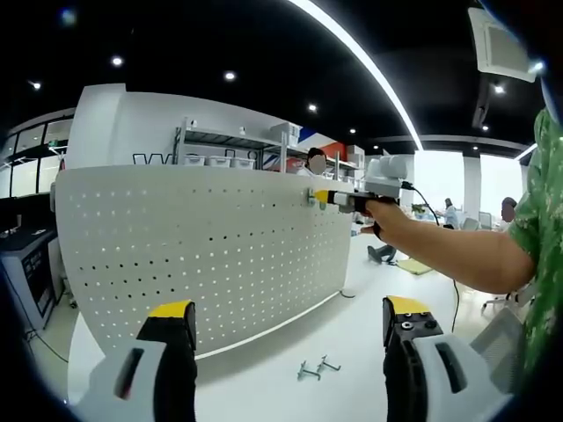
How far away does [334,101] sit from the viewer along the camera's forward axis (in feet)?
9.980

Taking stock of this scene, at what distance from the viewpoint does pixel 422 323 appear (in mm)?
63

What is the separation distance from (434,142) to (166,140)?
20.355 feet

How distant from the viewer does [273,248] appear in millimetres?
370

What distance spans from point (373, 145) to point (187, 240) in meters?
5.723

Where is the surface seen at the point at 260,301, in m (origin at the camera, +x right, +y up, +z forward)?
(-0.054, -0.182, 0.365)

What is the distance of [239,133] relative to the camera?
7.359 ft

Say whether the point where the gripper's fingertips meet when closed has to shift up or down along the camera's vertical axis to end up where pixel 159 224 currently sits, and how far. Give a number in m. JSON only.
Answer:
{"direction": "up", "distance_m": 0.037}

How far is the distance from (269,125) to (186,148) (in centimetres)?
166.1

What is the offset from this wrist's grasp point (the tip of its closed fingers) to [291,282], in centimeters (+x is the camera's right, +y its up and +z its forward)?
(1.6, -10.8, 29.6)

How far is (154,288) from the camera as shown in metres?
0.219

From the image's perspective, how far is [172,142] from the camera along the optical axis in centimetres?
211.8

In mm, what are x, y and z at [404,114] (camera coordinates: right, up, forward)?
(2088, 1781, 2436)

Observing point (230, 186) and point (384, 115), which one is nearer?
point (230, 186)

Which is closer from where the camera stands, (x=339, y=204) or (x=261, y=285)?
(x=339, y=204)

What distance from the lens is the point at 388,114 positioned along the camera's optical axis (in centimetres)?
323.7

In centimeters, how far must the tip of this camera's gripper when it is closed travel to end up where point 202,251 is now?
19.9

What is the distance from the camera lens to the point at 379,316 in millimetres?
431

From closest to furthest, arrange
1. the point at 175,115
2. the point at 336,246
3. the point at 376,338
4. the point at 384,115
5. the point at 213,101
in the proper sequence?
the point at 376,338
the point at 336,246
the point at 175,115
the point at 213,101
the point at 384,115

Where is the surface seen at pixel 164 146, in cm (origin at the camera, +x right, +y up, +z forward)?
(-168.2, 95.5, 203.6)

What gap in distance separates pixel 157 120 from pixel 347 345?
2.968m

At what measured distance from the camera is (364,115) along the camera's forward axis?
11.478 feet

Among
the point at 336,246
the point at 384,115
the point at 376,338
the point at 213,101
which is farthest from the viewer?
the point at 384,115

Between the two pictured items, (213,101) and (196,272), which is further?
(213,101)

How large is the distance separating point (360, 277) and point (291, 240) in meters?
0.466

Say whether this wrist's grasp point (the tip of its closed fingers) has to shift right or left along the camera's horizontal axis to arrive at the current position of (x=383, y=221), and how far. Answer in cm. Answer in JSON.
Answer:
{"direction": "right", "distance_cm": 16.8}

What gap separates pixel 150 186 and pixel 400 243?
1.292ft
